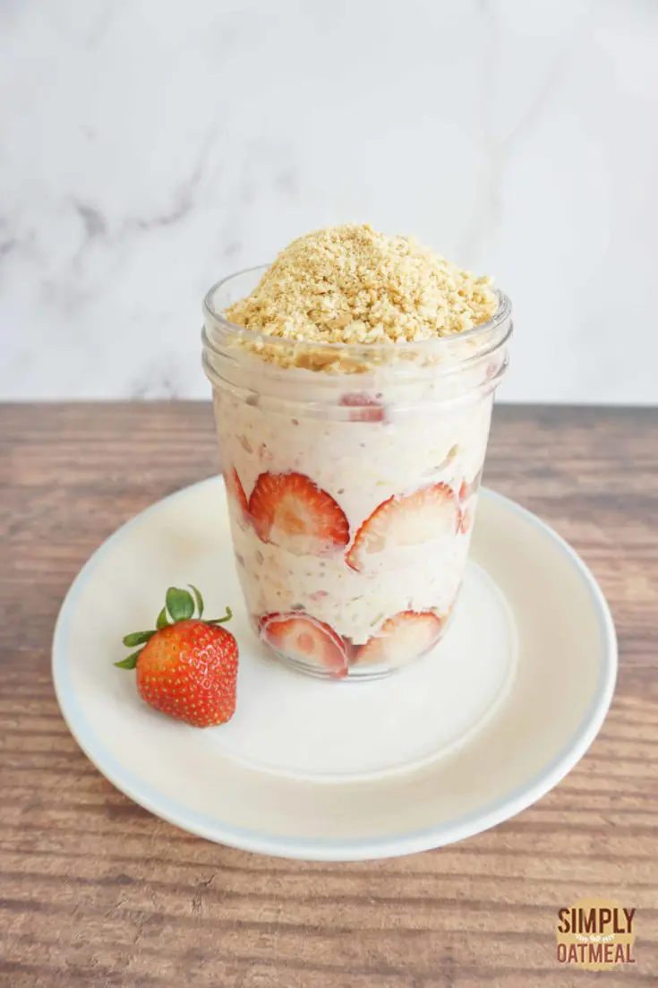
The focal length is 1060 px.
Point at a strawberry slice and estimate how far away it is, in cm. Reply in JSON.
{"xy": [405, 523], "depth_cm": 32.4}
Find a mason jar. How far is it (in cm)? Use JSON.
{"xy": [351, 483], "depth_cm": 31.2}
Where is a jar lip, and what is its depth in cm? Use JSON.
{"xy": [349, 347], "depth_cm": 29.2}
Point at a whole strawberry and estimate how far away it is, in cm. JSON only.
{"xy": [186, 662], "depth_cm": 32.7}
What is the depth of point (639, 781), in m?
0.326
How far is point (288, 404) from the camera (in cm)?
30.5
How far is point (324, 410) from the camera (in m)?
0.301
